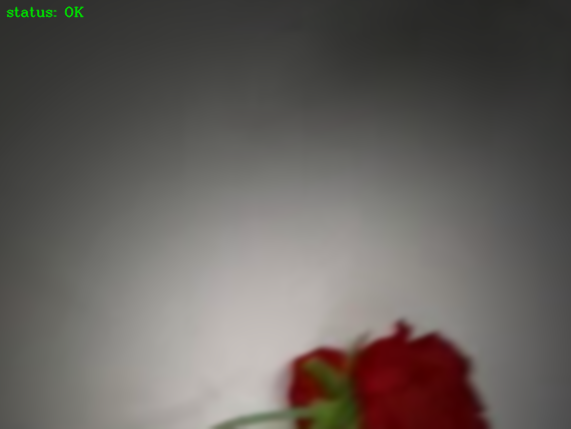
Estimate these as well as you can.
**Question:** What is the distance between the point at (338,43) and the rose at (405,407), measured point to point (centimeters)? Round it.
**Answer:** 29 cm

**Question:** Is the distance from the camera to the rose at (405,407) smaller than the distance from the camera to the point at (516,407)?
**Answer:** yes

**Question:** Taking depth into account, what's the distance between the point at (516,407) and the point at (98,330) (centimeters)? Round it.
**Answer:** 25 cm

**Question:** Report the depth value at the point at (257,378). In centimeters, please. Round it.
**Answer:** 40 cm

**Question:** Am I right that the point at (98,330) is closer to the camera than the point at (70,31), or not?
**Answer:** yes

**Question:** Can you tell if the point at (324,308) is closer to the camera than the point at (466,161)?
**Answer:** yes

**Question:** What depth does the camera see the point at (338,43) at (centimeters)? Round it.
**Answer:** 54 cm

